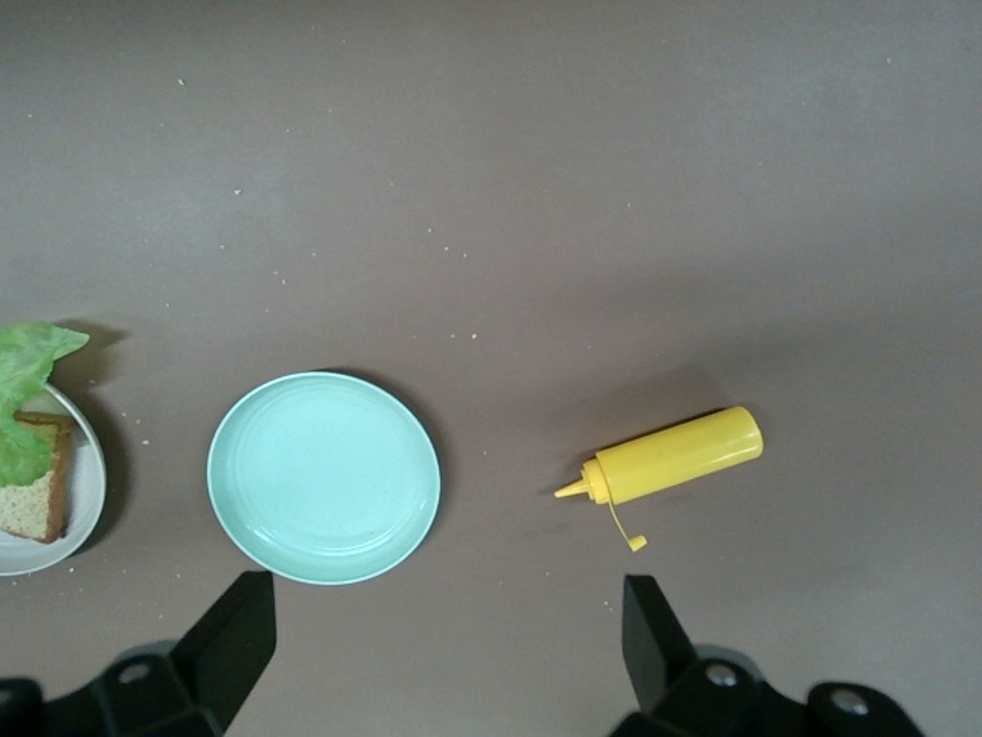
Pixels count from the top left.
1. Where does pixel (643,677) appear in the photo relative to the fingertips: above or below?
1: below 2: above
1
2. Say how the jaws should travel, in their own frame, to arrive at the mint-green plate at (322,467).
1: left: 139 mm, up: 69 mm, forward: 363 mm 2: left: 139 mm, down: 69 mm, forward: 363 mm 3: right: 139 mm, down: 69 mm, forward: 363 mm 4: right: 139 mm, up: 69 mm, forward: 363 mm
2
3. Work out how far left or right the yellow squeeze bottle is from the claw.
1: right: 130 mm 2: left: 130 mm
1
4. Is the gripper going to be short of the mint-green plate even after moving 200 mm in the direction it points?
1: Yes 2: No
1
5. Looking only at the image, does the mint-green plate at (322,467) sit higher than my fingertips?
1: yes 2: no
1
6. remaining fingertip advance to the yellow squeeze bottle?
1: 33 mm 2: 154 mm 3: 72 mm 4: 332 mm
4
